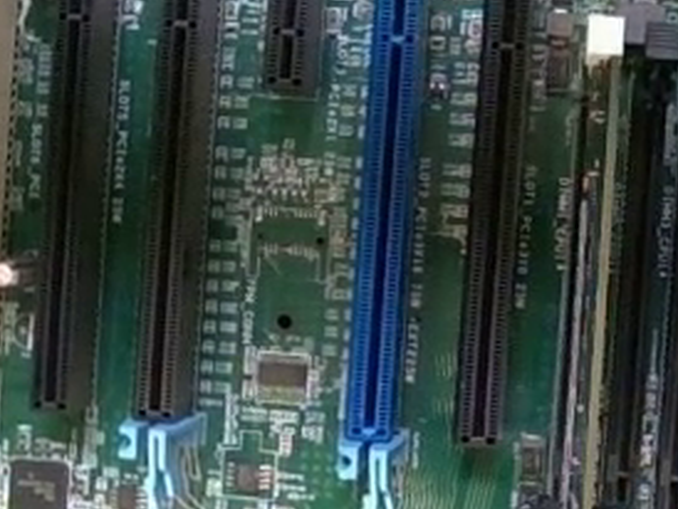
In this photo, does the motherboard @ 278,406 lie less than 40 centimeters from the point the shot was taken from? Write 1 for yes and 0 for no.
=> 1
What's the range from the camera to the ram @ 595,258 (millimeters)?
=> Around 182 millimeters.
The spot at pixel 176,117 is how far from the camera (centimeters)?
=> It's about 19.3 centimeters away.
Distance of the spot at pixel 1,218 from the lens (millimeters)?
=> The spot at pixel 1,218 sits about 202 millimeters away.
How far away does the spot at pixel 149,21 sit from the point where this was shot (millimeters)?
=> It's 199 millimeters away.
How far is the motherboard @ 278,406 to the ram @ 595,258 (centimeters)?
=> approx 6.8 centimeters
